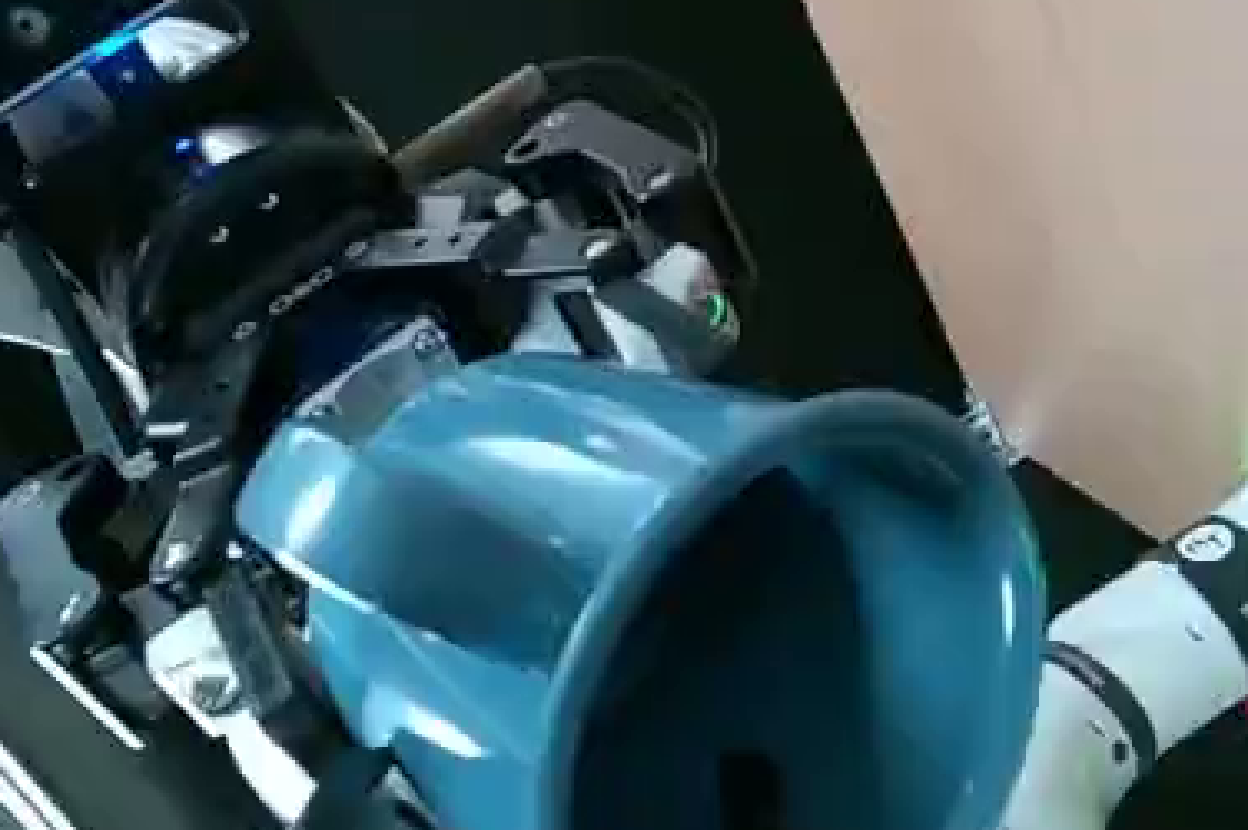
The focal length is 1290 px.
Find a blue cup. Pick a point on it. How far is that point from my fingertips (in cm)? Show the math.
Where the fingertips would meet: at (561, 804), depth ≈ 15.6 cm
Blue cup: at (602, 582), depth ≈ 11.8 cm
Forward = object depth - fingertip depth = 11.8 - 15.6 = -3.8 cm
Right of the fingertips ≈ 0.6 cm
Down from the fingertips ≈ -3.4 cm
Total distance = √(forward² + right² + down²) = √((-3.8)² + 0.6² + (-3.4)²) = 5.1 cm
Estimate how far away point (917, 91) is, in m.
1.217
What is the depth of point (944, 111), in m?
1.185
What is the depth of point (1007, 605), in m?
0.151
